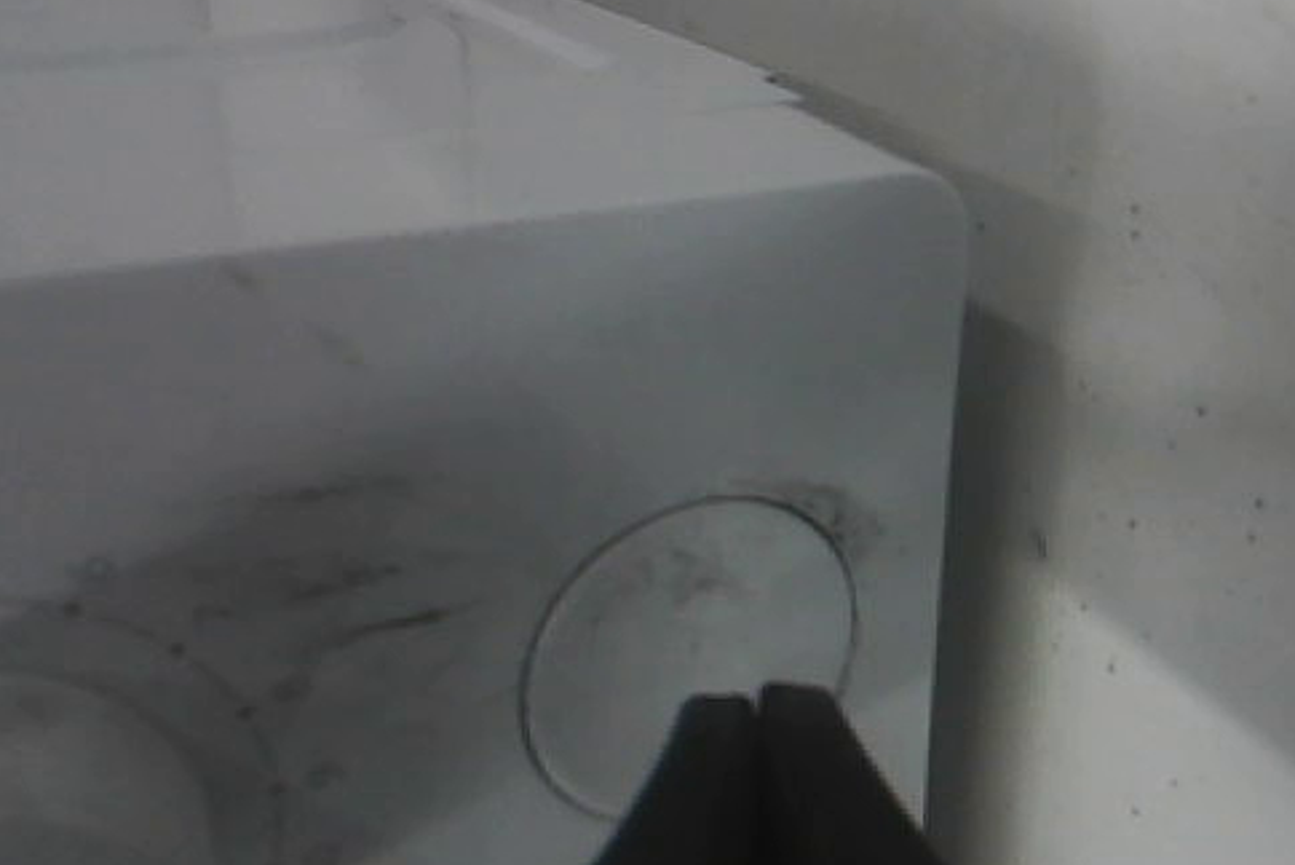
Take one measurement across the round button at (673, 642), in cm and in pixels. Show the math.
Actual size ≈ 3.6 cm
Endpoints: (519, 729), (841, 549)
Apparent size = sqrt((841 - 519)^2 + (729 - 549)^2) = 369 px
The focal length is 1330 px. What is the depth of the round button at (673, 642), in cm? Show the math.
Depth = focal length * actual size / apparent size = 1330 * 3.6 / 369 = 13.0 cm
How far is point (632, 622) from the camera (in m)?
0.13
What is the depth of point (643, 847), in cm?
8.8
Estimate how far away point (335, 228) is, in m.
0.11
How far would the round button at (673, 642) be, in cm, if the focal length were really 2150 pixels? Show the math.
Depth = focal length * actual size / apparent size = 2150 * 3.6 / 369 = 21.0 cm
